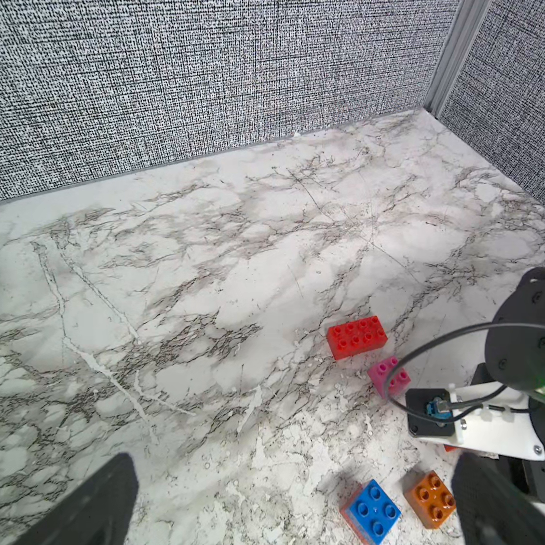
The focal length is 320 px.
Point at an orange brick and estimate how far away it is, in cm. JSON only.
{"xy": [430, 500], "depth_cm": 28.3}
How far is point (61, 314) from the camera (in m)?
0.357
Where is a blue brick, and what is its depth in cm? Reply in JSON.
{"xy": [373, 512], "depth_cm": 26.1}
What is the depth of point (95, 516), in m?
0.082
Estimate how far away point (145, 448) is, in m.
0.297
